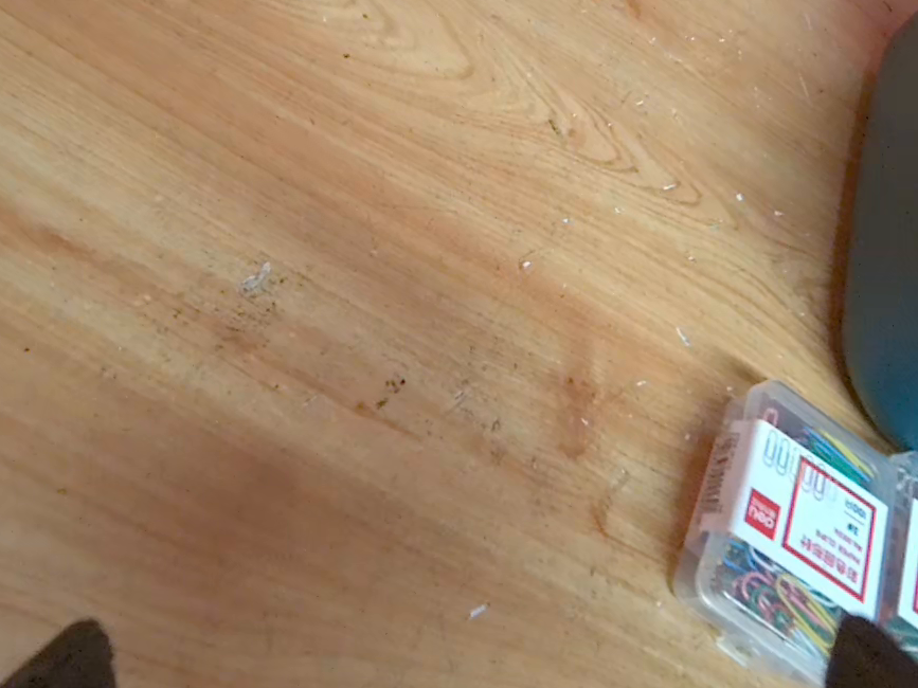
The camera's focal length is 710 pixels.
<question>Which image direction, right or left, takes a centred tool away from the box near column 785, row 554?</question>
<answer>left</answer>
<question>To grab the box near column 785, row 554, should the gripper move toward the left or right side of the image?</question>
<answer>right</answer>
